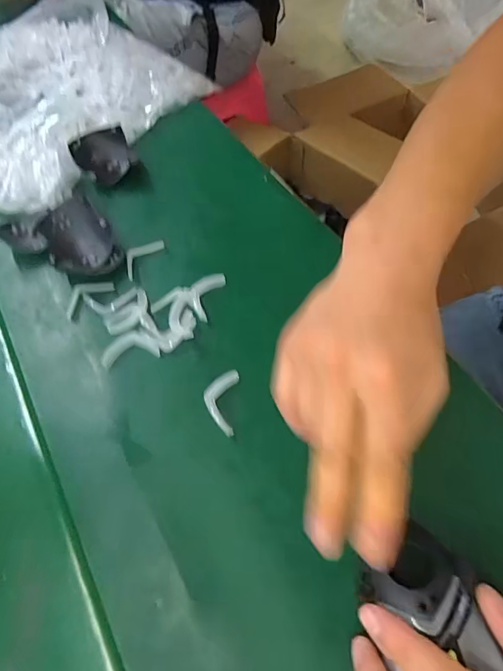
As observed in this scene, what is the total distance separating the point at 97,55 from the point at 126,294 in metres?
0.358

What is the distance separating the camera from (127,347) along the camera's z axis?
362 millimetres

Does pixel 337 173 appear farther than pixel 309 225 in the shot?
Yes

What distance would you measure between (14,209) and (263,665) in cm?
43.8

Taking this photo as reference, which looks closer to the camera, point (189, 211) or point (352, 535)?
point (352, 535)

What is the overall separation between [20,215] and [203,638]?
394 millimetres

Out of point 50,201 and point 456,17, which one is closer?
point 50,201

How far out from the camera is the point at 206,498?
1.017 ft

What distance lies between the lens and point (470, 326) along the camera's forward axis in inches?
17.93

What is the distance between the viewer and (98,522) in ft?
1.011

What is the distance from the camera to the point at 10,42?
552 millimetres

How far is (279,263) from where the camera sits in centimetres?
40.5

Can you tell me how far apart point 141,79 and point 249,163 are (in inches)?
7.15

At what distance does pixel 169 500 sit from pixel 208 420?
60 millimetres

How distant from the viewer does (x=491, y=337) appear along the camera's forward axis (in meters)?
0.441

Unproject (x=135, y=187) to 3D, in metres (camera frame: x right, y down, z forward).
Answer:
(-0.123, -0.158, 0.448)

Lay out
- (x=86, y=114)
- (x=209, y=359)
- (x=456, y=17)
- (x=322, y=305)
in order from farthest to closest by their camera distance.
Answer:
(x=456, y=17), (x=86, y=114), (x=209, y=359), (x=322, y=305)

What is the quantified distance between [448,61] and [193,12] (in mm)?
1196

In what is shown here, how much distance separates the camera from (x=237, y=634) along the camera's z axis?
0.916 feet

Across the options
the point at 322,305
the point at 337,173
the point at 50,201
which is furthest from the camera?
the point at 337,173

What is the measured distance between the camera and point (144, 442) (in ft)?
1.085

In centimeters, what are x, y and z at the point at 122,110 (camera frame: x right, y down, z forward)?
(-15.2, -26.7, 49.3)

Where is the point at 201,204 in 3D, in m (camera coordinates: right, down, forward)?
(-0.052, -0.137, 0.441)
